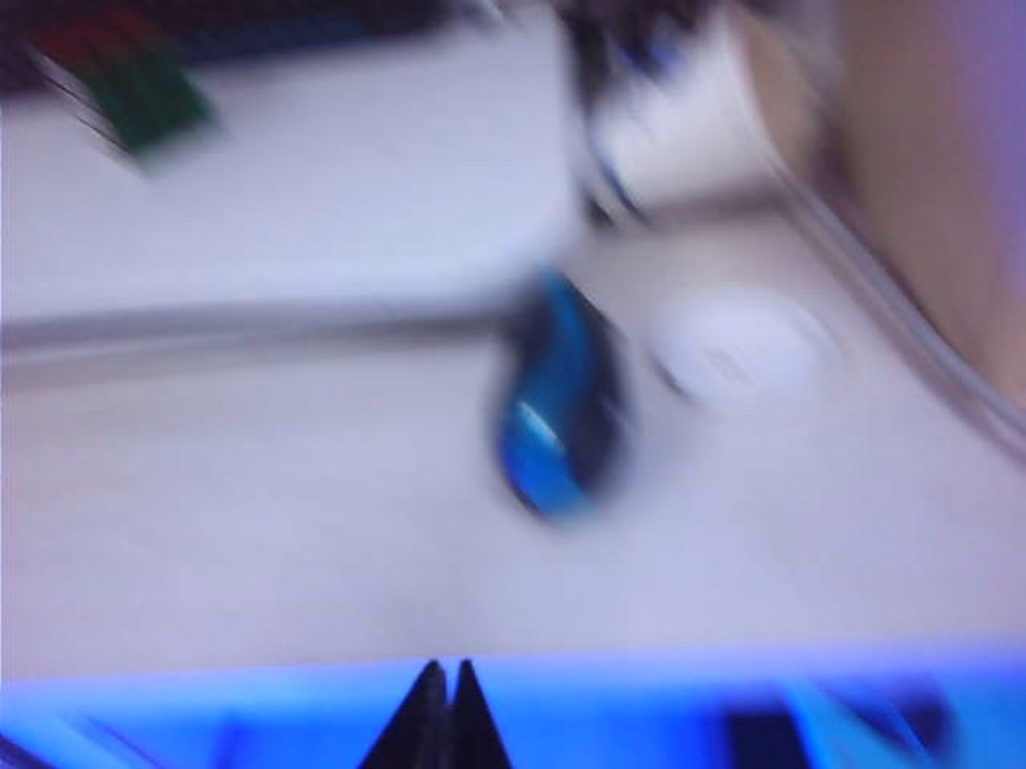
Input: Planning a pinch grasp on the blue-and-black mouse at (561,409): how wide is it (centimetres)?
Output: 4.0 cm
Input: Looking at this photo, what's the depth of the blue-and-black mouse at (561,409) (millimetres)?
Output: 241 mm
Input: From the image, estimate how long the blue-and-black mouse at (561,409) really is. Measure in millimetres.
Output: 86 mm
